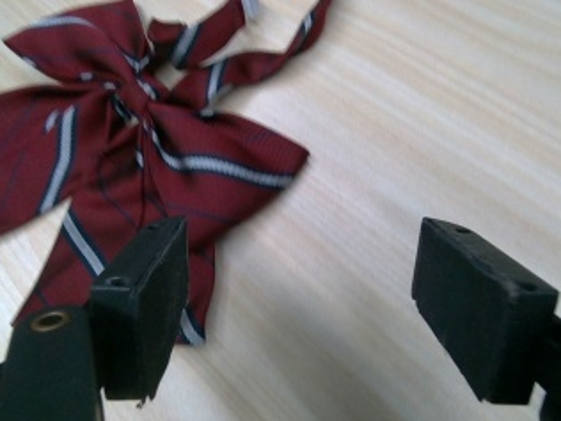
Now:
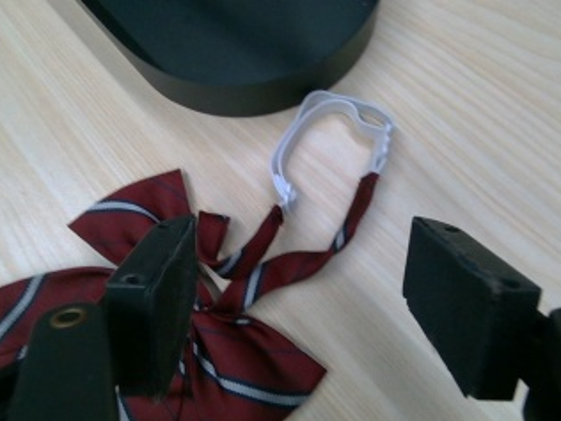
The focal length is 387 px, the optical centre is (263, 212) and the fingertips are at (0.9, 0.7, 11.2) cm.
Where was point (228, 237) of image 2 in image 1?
[184, 35]
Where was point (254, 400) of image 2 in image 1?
[230, 177]
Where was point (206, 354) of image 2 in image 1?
[165, 139]
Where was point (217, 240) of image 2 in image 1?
[172, 42]
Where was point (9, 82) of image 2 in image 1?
out of view
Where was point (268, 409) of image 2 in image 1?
[247, 187]
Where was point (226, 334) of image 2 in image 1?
[188, 120]
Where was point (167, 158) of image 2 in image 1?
out of view
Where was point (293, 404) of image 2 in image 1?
[277, 185]
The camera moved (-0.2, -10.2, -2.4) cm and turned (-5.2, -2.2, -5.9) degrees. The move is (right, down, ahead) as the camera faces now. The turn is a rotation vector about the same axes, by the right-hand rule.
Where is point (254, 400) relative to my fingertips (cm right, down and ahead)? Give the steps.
Match in image 1: (230, 177)
Lens distortion: small
With the camera's turn undone = (230, 177) rotated by (5.2, 2.2, 5.9) degrees = (250, 139)
Disparity in y = 139 - 400 = -261 px
Pixels from centre = 139 - 212 = -73 px
Depth = (focal length · move down - pixels from centre · move ahead) / disparity = (387 · (-10.2) - (-73) · (-2.4)) / (-261) = (-3947.4 - 175.2) / (-261) = -4122.6 / (-261) = 15.8 cm
Right of the camera = (x - centre x) · depth / focal length = (254 - 263) · 15.8 / 387 = -0.4 cm
Down from the camera = (y - centre y) · depth / focal length = (400 - 212) · 15.8 / 387 = 7.7 cm
Offset = (right, down, depth) - fingertips = (-0.4, 7.7, 15.8) - (0.9, 0.7, 11.2) = (-1.3, 7.0, 4.6) cm
Would the fingertips close on that exact spot? no
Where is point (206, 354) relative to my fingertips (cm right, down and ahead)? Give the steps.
Match in image 1: (165, 139)
Lens distortion: small
With the camera's turn undone = (165, 139) rotated by (5.2, 2.2, 5.9) degrees = (189, 94)
Disparity in y = 94 - 354 = -260 px
Pixels from centre = 94 - 212 = -118 px
Depth = (focal length · move down - pixels from centre · move ahead) / disparity = (387 · (-10.2) - (-118) · (-2.4)) / (-260) = (-3947.4 - 283.2) / (-260) = -4230.6 / (-260) = 16.3 cm
Right of the camera = (x - centre x) · depth / focal length = (206 - 263) · 16.3 / 387 = -2.4 cm
Down from the camera = (y - centre y) · depth / focal length = (354 - 212) · 16.3 / 387 = 6.0 cm
Offset = (right, down, depth) - fingertips = (-2.4, 6.0, 16.3) - (0.9, 0.7, 11.2) = (-3.3, 5.3, 5.1) cm
Would the fingertips close on that exact spot? no
